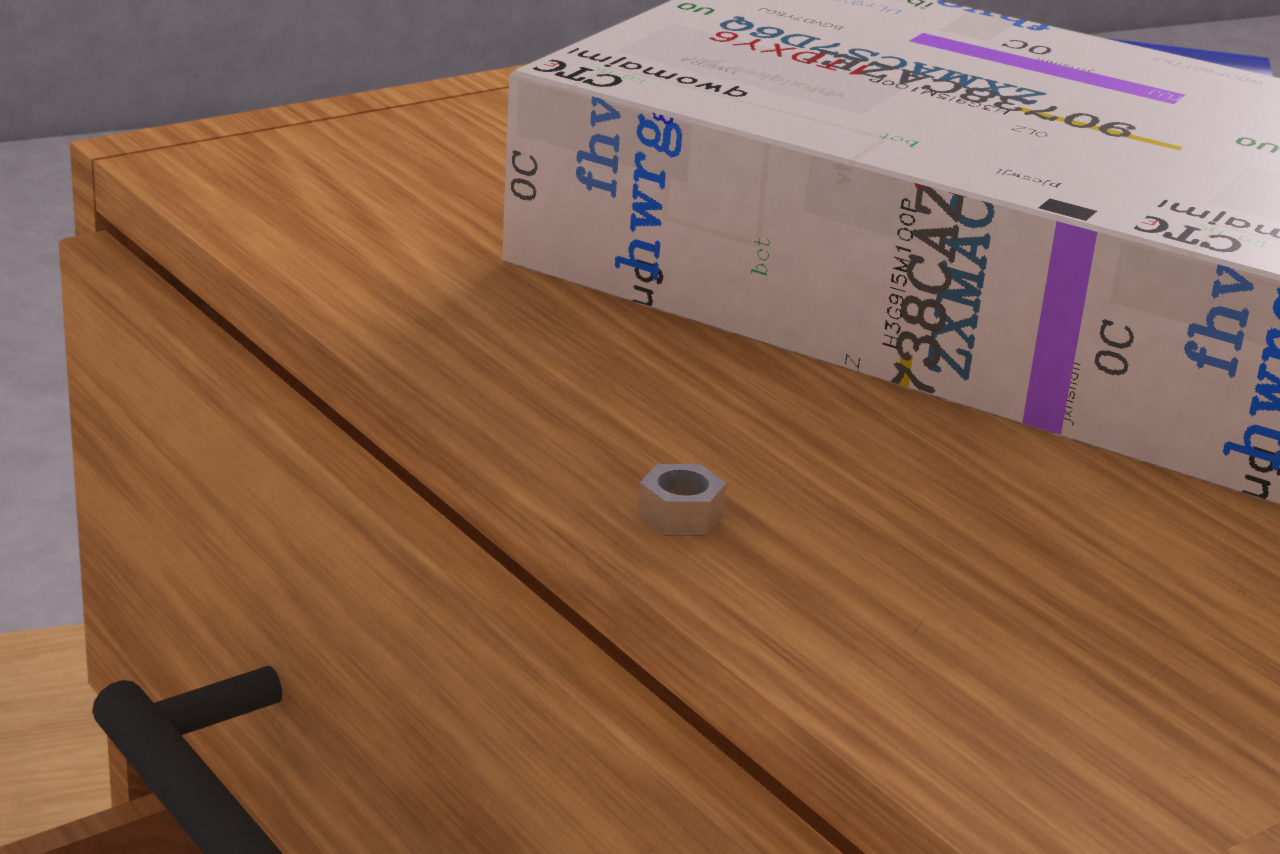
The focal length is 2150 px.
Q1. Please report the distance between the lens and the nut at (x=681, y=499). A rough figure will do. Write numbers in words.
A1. Thirty-six centimetres

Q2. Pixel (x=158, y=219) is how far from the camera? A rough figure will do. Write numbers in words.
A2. Forty-seven centimetres

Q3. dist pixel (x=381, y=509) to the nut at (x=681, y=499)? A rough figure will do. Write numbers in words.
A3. Six centimetres

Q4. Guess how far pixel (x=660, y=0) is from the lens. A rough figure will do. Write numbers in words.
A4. Four hundred thirty-nine centimetres

